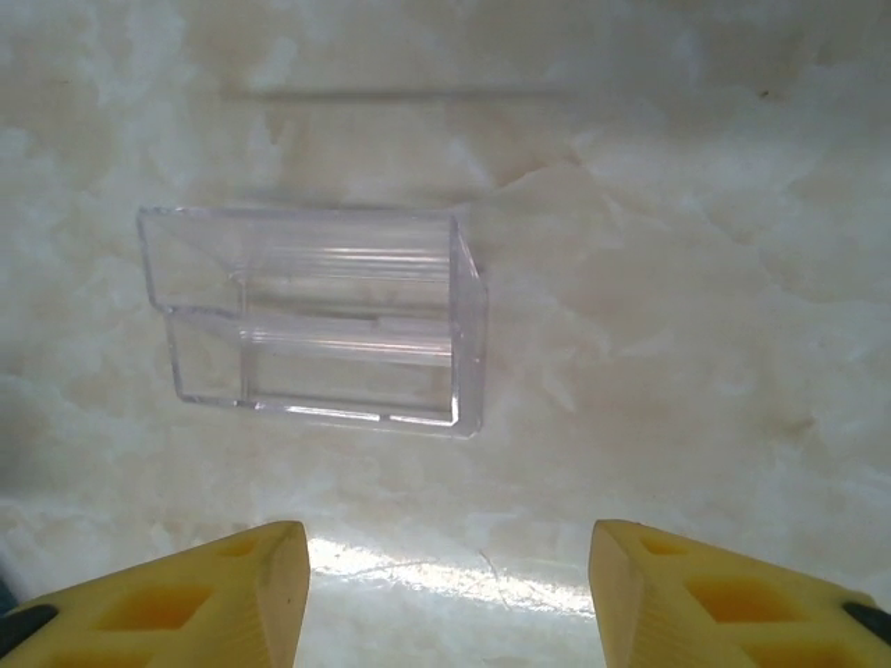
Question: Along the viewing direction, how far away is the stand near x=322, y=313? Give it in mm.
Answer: approx. 230 millimeters

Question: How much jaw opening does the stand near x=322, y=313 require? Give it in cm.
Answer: approx. 8.7 centimeters

